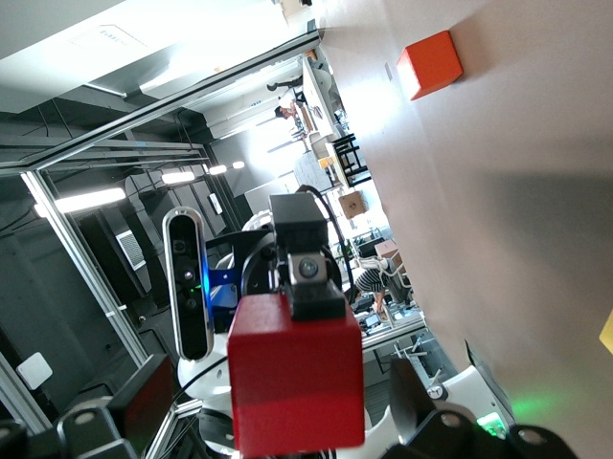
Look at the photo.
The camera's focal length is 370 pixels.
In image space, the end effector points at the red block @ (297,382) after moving down.
